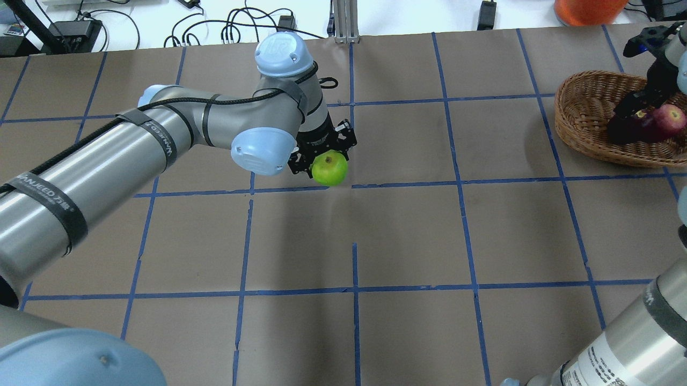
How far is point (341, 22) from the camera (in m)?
1.004
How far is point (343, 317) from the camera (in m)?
0.765
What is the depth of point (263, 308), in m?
0.777
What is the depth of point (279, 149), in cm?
48.5
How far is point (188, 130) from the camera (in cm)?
49.2
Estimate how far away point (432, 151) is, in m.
0.910
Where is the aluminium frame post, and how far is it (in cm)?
(345, 16), 98.6 cm
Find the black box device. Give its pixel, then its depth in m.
(65, 37), 1.226 m
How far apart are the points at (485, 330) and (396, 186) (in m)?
0.354
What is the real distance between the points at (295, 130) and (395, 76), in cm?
58.0
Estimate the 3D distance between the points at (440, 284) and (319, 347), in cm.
27.8
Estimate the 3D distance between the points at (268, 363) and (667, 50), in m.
0.934
